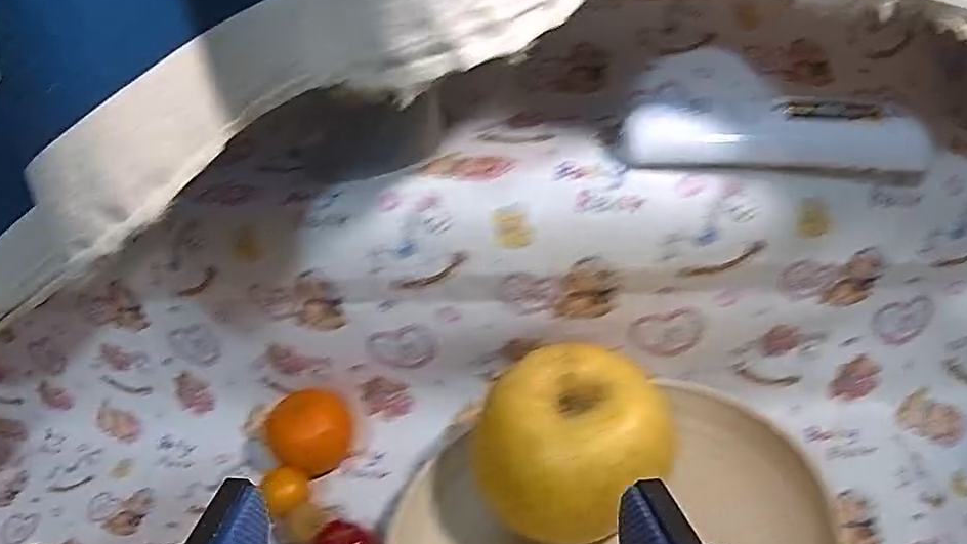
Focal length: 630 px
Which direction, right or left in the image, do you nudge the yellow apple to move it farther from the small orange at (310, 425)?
Right.

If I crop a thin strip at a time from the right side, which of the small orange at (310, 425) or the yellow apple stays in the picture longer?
The small orange.

